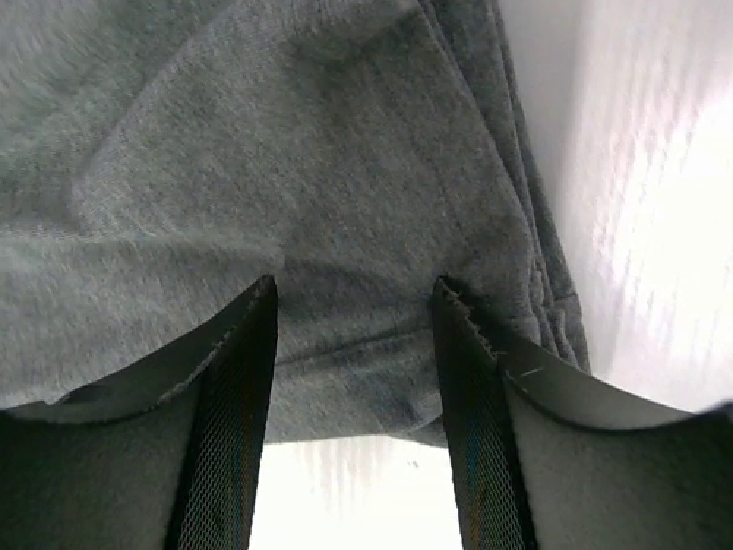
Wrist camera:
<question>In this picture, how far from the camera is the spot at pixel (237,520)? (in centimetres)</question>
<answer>11.8 centimetres from the camera.</answer>
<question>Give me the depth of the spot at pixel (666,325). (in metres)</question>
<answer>Maybe 0.153 metres.</answer>
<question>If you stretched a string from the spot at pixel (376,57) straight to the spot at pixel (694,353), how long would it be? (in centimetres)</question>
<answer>I'd say 11.5 centimetres.</answer>
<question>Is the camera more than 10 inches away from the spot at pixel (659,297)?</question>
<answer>no</answer>
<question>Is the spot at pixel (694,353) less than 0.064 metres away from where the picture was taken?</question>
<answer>no</answer>
